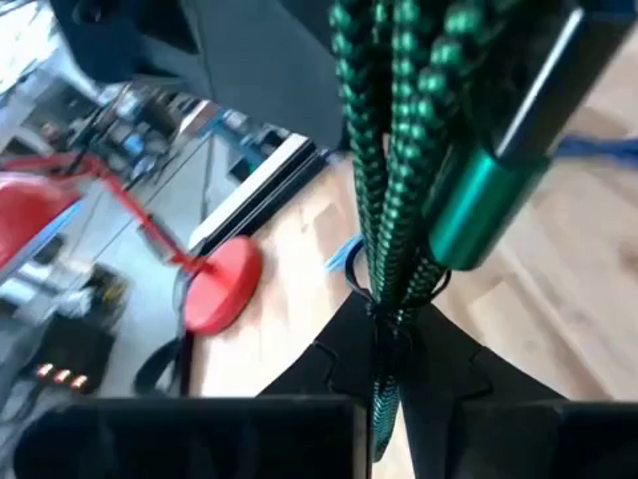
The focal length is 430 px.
Not the pixel distance, the real one: how far is the spot at pixel (419,331) from the spot at pixel (186,192)? Round it. It comes to 15 feet.
What's the distance from my viewpoint to the spot at pixel (186,192)? Round it. Maybe 15 feet.
So how far is the spot at pixel (355,113) from the spot at pixel (134,244)? Round it. Around 17 feet, point to point.
What's the depth to the spot at pixel (128,350)? Round it. Maybe 11 feet.
